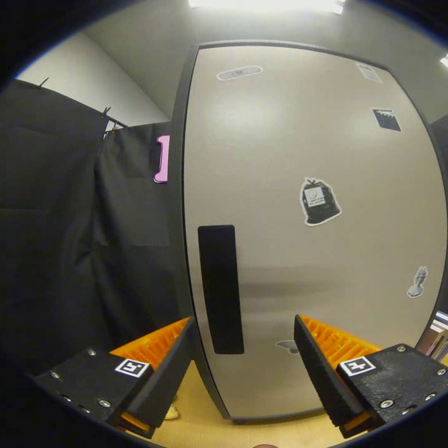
Depth estimate for the tall black handle at [216, 235], please. Round it. 0.17m
How wide should I open the fingers to get around the tall black handle at [216, 235]? Round it. 0.03m
What is the distance between the camera and the black bag sticker at [318, 201]? Round it. 0.19m
